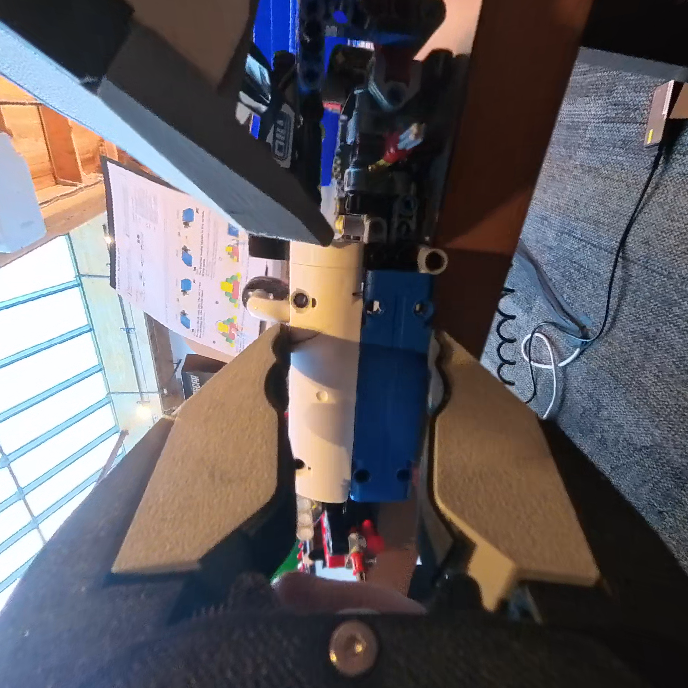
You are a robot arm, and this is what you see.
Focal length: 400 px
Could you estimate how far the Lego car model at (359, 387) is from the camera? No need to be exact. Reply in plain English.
Estimated at 14 cm.
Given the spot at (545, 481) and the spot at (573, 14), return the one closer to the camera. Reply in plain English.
The spot at (545, 481) is in front.
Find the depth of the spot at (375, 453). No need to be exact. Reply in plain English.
15 cm from the camera.
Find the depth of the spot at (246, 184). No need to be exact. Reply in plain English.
I'd estimate 10 cm.
